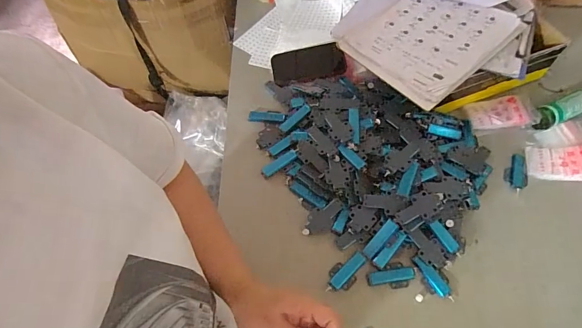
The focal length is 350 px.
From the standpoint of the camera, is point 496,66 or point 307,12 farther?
point 307,12

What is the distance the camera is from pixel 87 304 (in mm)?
247

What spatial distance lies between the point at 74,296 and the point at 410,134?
0.602m

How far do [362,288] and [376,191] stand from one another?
16.6cm

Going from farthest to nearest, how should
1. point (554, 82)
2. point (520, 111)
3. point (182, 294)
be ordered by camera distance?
1. point (554, 82)
2. point (520, 111)
3. point (182, 294)

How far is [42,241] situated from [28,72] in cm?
10.7

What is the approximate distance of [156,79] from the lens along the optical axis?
3.605ft

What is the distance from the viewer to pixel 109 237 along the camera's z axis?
261 millimetres

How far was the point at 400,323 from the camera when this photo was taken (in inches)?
21.76

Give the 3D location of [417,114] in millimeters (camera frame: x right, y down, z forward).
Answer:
(252, -96, 700)

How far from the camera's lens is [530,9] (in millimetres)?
743

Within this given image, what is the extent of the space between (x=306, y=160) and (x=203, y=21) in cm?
53.3

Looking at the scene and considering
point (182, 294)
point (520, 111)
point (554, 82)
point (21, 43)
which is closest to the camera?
point (21, 43)

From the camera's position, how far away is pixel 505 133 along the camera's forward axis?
72.9cm

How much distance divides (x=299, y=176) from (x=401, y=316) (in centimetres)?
29.7

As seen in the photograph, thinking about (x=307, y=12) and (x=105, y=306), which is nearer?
(x=105, y=306)

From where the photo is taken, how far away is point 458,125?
0.713 metres

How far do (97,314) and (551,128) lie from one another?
83.9cm

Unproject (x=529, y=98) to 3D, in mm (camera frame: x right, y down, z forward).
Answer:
(547, -149, 807)

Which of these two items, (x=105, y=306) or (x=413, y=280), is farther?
(x=413, y=280)

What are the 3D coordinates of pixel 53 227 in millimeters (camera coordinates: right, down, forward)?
(-154, 41, 231)

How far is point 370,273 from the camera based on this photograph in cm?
58.8

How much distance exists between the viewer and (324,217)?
2.072 ft
